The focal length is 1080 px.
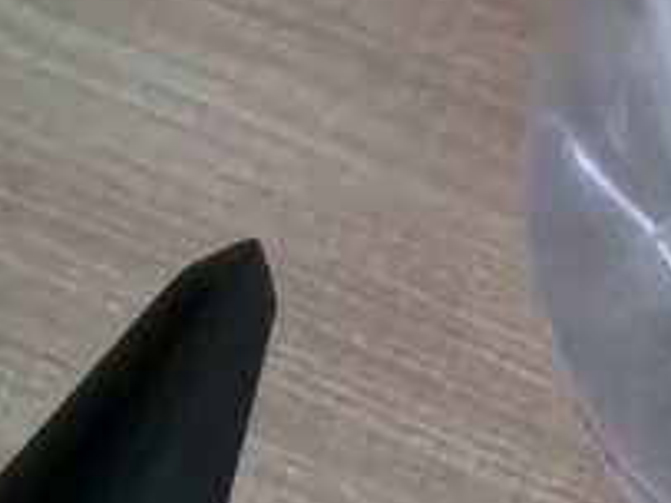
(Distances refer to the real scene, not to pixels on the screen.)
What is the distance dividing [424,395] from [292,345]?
3.0cm

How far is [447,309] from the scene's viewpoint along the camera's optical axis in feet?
0.755

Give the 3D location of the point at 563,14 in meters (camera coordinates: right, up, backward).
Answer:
(0.051, 0.053, -0.239)

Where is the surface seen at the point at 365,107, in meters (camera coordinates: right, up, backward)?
(0.008, 0.032, -0.246)

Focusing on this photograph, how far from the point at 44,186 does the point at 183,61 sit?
41 mm

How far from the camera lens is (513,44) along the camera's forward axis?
242 millimetres

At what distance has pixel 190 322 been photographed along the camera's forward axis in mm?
109

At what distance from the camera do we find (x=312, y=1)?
0.256 metres

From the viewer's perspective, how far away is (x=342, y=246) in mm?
239

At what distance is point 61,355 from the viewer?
247 millimetres

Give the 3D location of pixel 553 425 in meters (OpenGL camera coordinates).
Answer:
(0.045, -0.036, -0.219)

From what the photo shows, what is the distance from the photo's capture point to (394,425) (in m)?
0.227

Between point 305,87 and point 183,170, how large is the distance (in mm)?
32

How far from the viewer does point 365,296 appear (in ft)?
0.771

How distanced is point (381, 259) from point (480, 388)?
3.5 centimetres

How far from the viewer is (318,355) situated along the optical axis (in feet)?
0.768
